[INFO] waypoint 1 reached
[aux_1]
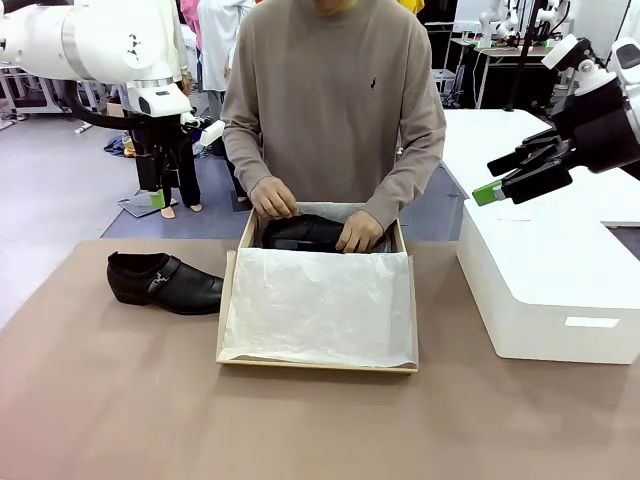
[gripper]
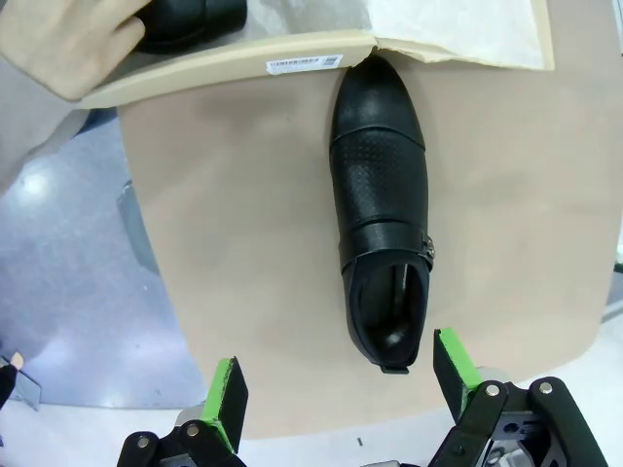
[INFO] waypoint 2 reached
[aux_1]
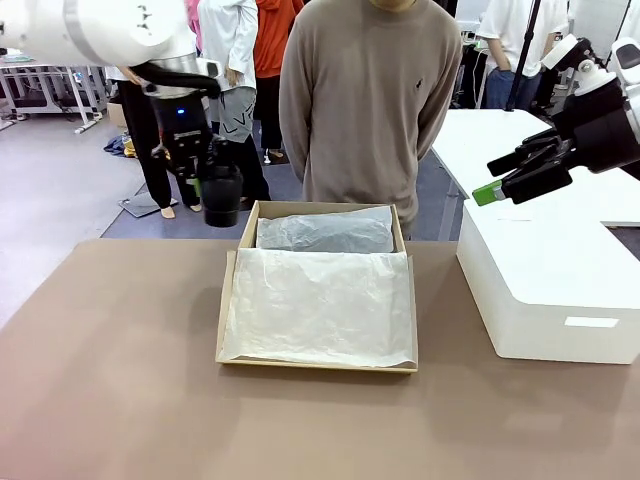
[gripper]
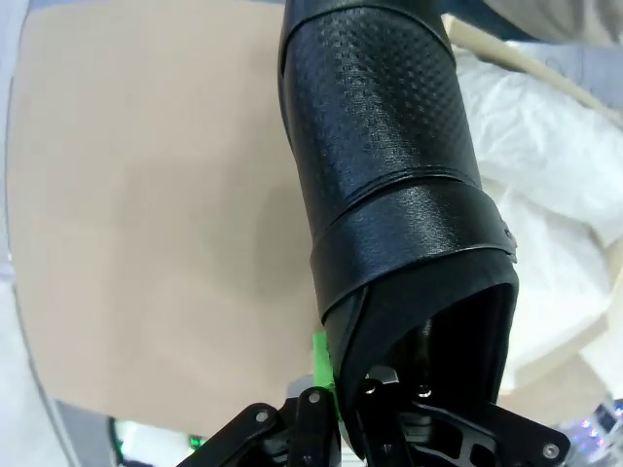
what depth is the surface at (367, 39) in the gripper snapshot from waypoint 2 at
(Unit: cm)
10.8 cm
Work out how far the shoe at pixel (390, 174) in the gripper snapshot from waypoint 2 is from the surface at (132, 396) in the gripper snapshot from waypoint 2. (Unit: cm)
53.5 cm
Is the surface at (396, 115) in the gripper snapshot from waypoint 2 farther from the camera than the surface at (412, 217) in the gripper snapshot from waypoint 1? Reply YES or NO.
NO
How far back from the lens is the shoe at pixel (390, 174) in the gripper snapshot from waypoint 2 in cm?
10.1 cm
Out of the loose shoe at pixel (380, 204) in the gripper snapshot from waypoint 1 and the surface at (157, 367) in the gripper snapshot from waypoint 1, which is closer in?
The loose shoe at pixel (380, 204) in the gripper snapshot from waypoint 1
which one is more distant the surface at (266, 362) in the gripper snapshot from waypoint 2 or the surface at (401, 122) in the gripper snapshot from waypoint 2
The surface at (266, 362) in the gripper snapshot from waypoint 2
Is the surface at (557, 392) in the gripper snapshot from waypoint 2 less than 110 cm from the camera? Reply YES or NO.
YES
